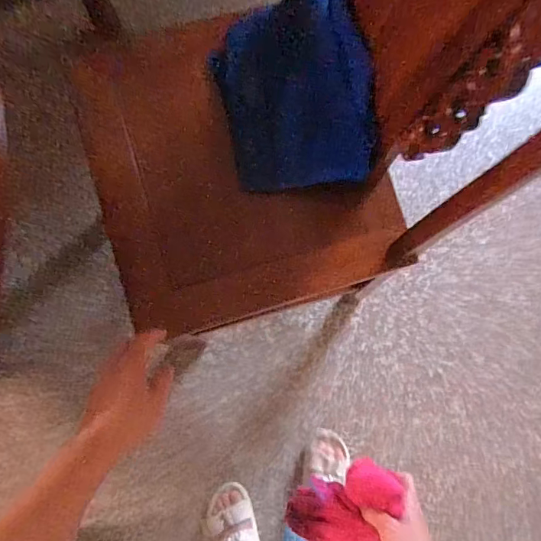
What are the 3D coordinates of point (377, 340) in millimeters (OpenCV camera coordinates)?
(260, 171, 1096)

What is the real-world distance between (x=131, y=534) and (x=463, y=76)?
3.525 feet

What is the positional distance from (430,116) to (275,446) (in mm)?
795

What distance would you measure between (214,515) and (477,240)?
89.7 centimetres

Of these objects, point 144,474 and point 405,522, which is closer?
point 405,522

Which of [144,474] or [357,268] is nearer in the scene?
[357,268]

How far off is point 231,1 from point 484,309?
1.064m

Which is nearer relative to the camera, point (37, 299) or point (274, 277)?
point (274, 277)

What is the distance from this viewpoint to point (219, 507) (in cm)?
97.6

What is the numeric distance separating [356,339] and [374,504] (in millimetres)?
614

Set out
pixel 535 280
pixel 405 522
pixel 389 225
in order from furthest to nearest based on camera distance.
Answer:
pixel 535 280
pixel 389 225
pixel 405 522

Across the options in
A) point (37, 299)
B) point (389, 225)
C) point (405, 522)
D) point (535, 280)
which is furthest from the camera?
point (535, 280)

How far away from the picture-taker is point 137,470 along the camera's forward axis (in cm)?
102.3

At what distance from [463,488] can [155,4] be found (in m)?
1.421

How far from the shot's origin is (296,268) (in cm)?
72.0

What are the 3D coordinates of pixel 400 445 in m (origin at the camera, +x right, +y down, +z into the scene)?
(0.308, 0.412, 1.037)

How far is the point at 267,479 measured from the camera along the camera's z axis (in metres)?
1.017

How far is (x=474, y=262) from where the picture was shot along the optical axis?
113.2 cm

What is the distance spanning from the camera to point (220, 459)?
1028 millimetres

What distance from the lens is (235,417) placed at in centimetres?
104.6

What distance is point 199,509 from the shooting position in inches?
39.64

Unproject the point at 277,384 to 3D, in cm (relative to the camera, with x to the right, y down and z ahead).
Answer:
(1.9, 27.0, 106.0)

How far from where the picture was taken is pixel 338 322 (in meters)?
1.100
